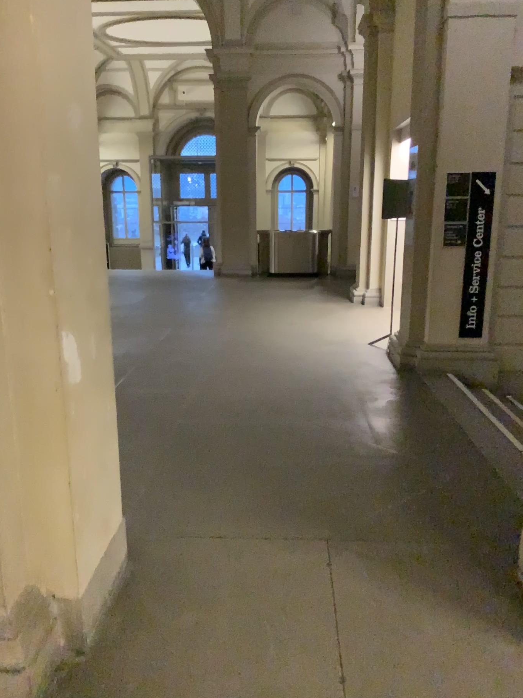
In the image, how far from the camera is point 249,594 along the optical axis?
255cm

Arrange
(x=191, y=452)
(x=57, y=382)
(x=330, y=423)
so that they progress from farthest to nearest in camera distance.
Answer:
(x=330, y=423) → (x=191, y=452) → (x=57, y=382)

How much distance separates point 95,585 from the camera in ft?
7.37

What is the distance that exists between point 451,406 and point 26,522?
12.0 ft

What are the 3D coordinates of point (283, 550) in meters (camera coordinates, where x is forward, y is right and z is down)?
(2.87, 0.10, 0.94)

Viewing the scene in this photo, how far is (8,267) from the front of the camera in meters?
1.89

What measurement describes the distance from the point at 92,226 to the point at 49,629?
142 cm

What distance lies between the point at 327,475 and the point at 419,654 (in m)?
1.50

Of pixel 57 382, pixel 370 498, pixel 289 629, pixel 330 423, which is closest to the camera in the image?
pixel 57 382

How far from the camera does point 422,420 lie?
4.56 m

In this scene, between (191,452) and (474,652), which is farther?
(191,452)

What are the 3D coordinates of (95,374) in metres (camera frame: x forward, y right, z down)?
(2.34, -0.63, 0.10)

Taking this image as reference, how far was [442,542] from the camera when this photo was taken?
2.93m

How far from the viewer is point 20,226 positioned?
1864 millimetres

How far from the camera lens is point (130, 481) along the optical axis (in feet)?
11.7

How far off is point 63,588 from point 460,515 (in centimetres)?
197

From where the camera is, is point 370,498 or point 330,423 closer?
point 370,498

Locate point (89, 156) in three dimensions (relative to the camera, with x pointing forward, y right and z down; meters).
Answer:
(2.29, -0.64, -0.71)

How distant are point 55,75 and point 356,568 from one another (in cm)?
226

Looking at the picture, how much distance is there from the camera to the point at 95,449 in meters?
2.31

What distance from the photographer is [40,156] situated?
71.6 inches

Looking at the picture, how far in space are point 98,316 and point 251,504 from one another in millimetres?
1470
